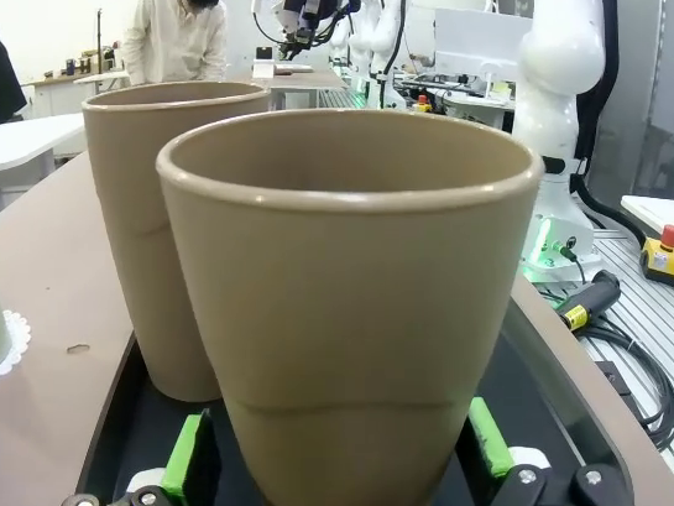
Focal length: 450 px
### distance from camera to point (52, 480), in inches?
The estimated depth of point (52, 480) from the camera is 6.6 in.

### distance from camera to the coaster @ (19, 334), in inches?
The estimated depth of the coaster @ (19, 334) from the camera is 10.5 in.

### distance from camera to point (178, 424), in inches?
The estimated depth of point (178, 424) from the camera is 8.1 in.

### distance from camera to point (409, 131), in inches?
The estimated depth of point (409, 131) from the camera is 4.5 in.

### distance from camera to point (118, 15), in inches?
The estimated depth of point (118, 15) from the camera is 136.8 in.

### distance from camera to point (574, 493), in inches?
The estimated depth of point (574, 493) from the camera is 3.2 in.

